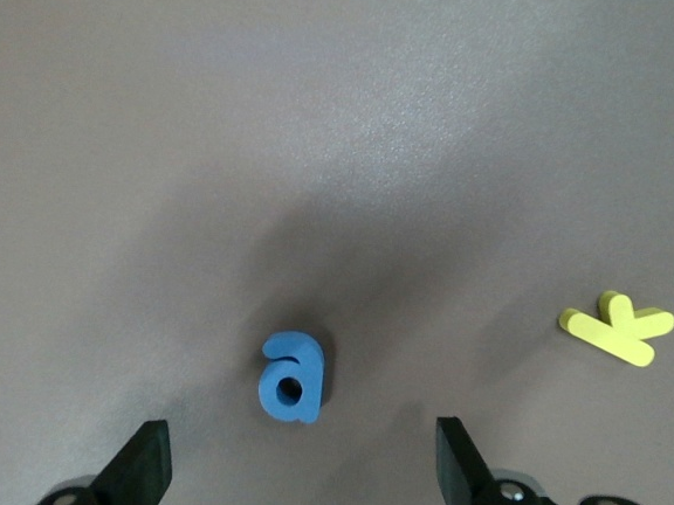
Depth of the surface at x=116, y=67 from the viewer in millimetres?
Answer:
About 165 mm from the camera.
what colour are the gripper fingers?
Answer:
Black.
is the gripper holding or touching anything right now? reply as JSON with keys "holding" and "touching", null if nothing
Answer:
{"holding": null, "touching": null}
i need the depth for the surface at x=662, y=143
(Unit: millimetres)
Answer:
It's 159 mm away.
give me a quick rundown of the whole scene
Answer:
Two toy letters lie on a plain grey surface: a blue lowercase "a" near the middle and a yellow "k" turned on its side at the right. Two black gripper fingers poke in at the bottom edge, open with nothing between their tips. Soft shadows fall across the surface, and there's a shiny patch of light near the top.
